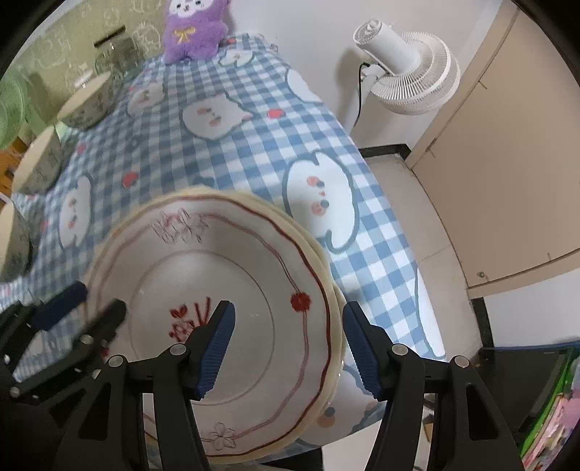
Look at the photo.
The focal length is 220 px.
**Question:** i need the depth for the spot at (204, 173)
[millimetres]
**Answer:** 207

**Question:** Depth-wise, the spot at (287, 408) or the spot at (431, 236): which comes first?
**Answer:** spot at (287, 408)

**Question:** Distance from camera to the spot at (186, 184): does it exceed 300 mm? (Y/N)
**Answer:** N

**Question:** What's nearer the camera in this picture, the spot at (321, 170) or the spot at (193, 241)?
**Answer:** spot at (193, 241)

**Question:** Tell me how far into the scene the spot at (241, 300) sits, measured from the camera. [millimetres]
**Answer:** 146

